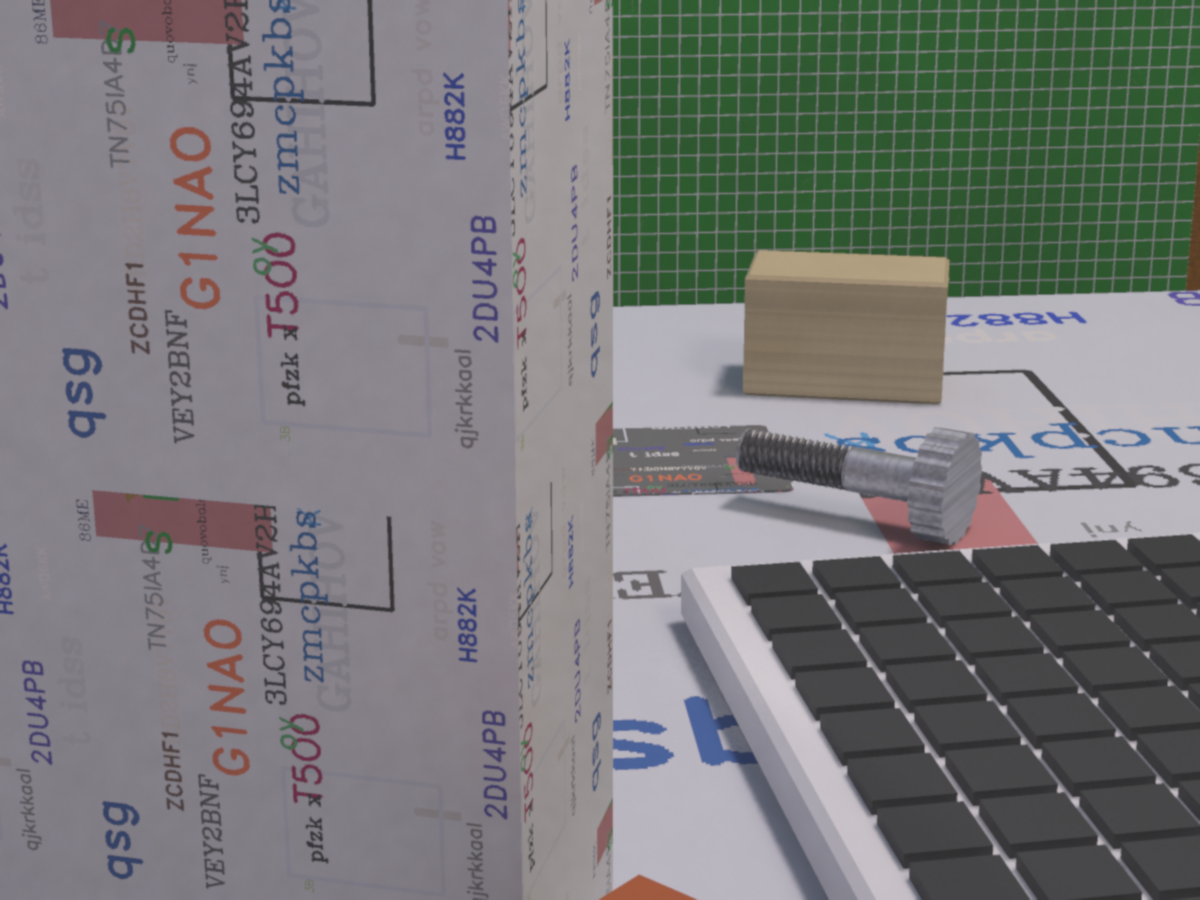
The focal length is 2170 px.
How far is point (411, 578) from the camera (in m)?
0.306
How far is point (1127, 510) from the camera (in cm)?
57.2
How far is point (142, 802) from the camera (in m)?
0.330
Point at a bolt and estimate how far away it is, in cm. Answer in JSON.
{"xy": [915, 481], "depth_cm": 53.7}
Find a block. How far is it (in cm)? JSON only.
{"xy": [845, 326], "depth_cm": 65.1}
